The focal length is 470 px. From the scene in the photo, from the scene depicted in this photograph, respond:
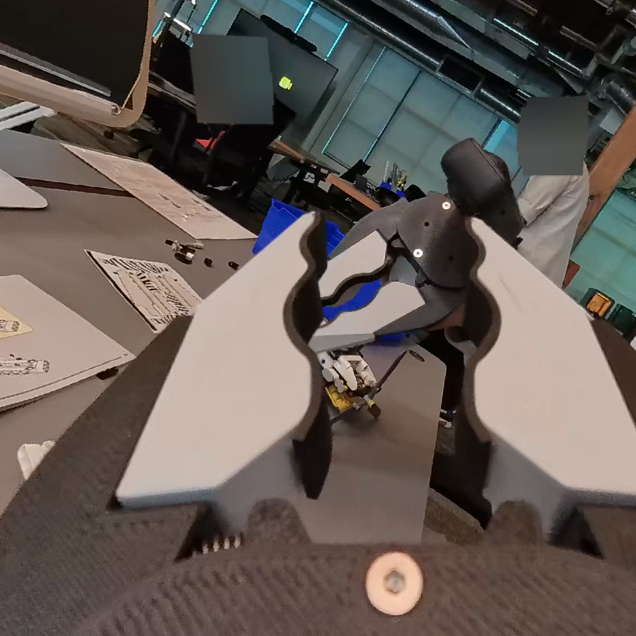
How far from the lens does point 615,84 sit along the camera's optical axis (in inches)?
134.76

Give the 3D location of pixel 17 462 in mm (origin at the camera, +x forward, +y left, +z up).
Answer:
(302, 157, -74)

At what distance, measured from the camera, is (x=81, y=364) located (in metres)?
0.392

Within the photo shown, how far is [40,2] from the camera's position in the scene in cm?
44.0

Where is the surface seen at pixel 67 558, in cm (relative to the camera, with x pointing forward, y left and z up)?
(6.6, 2.8, -2.7)

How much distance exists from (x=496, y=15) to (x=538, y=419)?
533.6 cm

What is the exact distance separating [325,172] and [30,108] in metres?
4.476

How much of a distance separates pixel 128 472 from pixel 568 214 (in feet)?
6.432

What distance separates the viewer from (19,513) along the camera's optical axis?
7.3 cm

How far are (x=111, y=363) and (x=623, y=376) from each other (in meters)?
0.395

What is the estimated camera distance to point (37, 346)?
385 millimetres

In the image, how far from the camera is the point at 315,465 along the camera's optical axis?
0.079m

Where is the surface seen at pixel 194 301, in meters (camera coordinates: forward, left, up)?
(0.584, 0.134, 0.025)

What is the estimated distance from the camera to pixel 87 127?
13.023 feet

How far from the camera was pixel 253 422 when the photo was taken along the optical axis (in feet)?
0.252

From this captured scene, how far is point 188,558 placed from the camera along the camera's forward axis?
6.4cm
